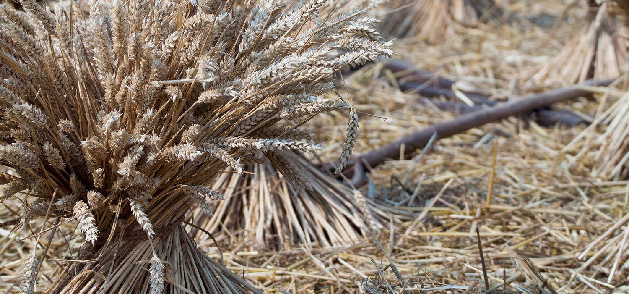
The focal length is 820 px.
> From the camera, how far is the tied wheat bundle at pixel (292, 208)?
Close to 1.495 metres.
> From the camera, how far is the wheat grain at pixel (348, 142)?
Close to 0.979 metres.
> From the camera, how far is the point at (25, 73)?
Close to 0.990 metres.
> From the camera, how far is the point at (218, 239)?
Close to 1.460 metres.
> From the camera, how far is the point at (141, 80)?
Close to 0.971 metres.
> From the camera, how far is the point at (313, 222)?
Close to 1.491 metres.
